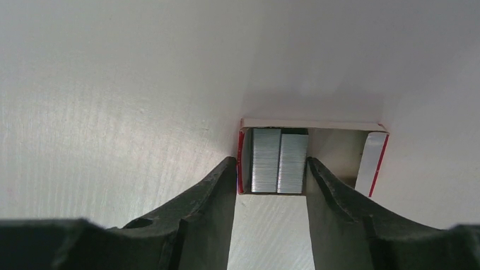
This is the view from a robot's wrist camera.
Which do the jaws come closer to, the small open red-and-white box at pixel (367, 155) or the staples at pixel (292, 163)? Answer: the staples
